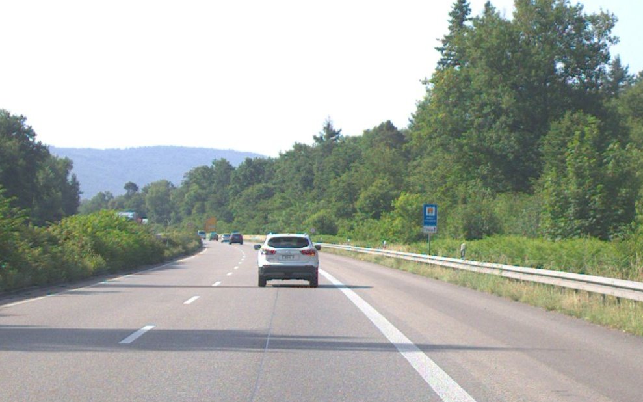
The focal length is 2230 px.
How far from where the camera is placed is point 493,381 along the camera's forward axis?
2254 centimetres

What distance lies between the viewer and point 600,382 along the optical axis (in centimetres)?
2254

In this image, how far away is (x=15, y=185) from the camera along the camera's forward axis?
59.2 meters

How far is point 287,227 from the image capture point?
211 feet

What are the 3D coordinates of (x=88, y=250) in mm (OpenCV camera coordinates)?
(-7323, 1558, 69996)

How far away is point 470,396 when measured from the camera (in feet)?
66.4

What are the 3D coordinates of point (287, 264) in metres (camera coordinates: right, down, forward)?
(-0.97, 1.82, 64.41)

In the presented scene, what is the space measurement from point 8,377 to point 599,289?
23.1 m

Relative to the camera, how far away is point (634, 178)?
75.6 m

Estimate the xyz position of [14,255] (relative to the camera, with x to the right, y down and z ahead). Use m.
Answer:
(-7.49, 1.34, 54.45)

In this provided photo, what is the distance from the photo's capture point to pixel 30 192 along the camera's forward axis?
59526mm

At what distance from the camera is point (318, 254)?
64.5m

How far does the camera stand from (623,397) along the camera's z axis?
20.4 m
